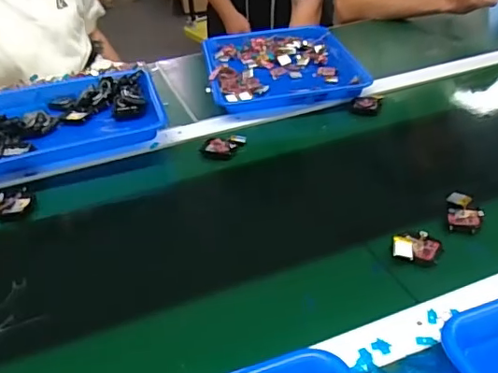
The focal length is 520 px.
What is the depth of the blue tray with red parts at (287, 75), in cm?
90.0
